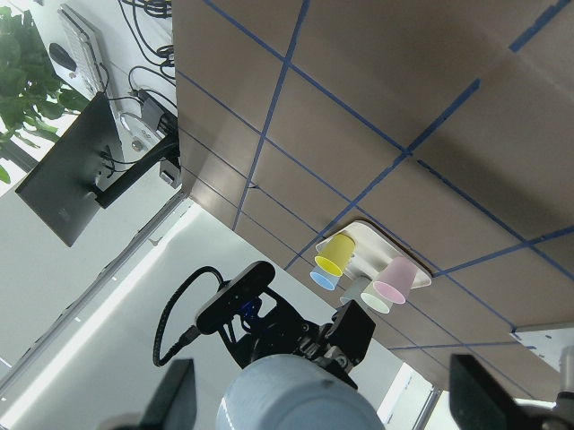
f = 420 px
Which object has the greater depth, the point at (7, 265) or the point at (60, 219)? point at (7, 265)
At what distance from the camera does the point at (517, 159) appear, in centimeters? 54.2
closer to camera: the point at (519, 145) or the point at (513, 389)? point at (519, 145)
